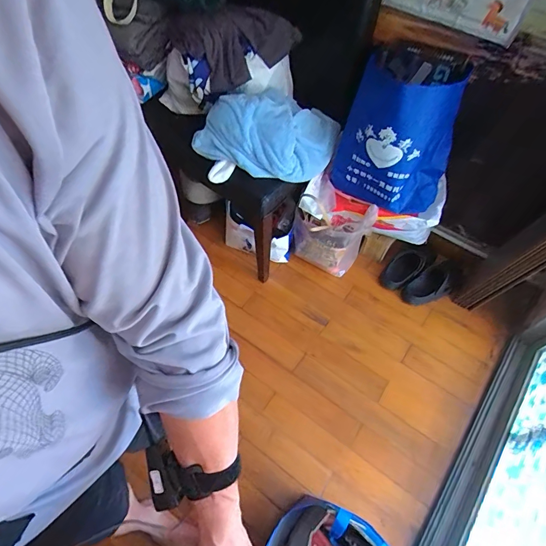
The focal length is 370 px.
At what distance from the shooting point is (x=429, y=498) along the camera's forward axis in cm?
114.2

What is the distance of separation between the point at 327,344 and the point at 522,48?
1045 millimetres

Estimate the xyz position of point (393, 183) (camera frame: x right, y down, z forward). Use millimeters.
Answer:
(354, -264, 1103)

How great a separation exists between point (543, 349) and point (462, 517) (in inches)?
23.89

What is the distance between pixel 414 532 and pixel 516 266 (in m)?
0.935

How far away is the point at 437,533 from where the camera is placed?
3.679 ft

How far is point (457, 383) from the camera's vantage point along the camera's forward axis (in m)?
1.339

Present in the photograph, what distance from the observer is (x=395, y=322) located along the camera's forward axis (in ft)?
4.726

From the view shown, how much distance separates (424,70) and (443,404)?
42.03 inches

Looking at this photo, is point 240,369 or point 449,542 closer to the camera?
point 240,369

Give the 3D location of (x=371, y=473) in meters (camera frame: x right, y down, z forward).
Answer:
(0.318, 0.645, 1.179)

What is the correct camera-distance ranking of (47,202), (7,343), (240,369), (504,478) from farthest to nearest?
(504,478) → (240,369) → (7,343) → (47,202)

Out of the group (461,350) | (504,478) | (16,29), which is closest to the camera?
(16,29)

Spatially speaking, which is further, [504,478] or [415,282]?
[415,282]

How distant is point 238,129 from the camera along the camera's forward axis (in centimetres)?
111.3

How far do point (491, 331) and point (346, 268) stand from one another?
2.004 feet

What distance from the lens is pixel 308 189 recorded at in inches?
49.38

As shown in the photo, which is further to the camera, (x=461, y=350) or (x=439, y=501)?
(x=461, y=350)

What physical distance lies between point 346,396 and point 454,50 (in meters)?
1.113

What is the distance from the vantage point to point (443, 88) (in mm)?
883

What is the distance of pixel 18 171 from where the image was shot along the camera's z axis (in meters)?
0.181

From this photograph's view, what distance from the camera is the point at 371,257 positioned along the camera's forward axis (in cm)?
156.5

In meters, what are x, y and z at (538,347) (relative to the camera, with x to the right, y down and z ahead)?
(0.924, 0.258, 1.285)
